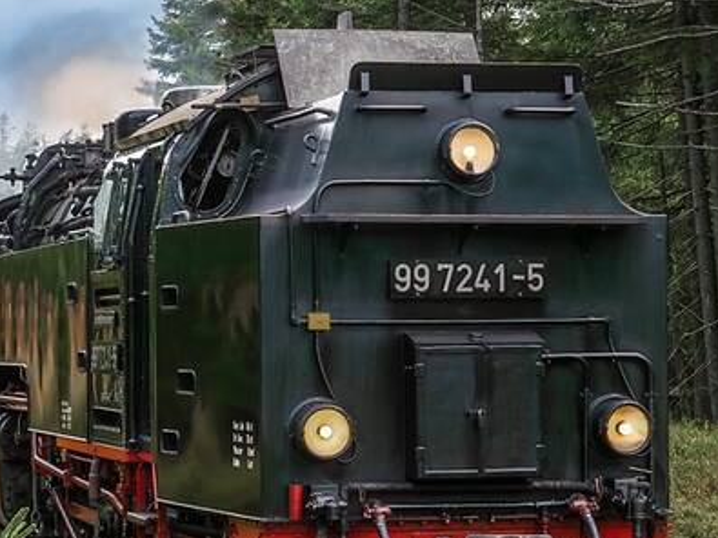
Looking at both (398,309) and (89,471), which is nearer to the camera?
(398,309)

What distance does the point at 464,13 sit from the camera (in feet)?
80.3

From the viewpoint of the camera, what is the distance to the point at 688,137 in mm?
22294

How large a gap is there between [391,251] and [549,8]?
1127 cm

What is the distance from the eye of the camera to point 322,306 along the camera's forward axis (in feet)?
25.3

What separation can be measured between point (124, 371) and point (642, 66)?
1293 cm

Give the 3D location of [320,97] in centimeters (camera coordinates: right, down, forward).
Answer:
(-21, -93, 885)

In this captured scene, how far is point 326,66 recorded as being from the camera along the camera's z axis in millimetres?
9050

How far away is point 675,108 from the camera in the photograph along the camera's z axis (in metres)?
19.6

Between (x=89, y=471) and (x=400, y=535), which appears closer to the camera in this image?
(x=400, y=535)

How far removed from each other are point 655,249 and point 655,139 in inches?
595

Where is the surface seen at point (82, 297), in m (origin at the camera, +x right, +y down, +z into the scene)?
(-1.78, 0.18, 10.44)

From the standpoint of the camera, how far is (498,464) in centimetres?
781

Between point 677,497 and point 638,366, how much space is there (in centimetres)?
647

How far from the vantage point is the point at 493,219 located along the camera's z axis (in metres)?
7.91

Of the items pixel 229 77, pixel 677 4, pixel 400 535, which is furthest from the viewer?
pixel 677 4

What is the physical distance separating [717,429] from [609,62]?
5.86 m

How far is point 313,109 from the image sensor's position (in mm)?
8408

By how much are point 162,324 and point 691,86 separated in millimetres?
15085

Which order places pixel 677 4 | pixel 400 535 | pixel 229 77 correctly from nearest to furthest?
pixel 400 535, pixel 229 77, pixel 677 4

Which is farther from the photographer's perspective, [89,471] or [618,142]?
[618,142]

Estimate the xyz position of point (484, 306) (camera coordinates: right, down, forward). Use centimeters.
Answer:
(61, 18, 798)

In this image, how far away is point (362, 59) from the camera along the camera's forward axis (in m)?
9.21
